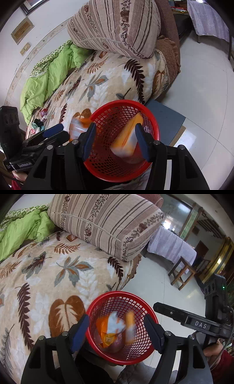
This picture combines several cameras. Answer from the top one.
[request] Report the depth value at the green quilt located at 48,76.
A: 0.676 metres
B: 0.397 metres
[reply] A
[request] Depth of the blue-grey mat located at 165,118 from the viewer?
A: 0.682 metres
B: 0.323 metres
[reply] B
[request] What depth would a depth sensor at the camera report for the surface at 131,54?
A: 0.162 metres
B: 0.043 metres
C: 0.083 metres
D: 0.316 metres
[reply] D
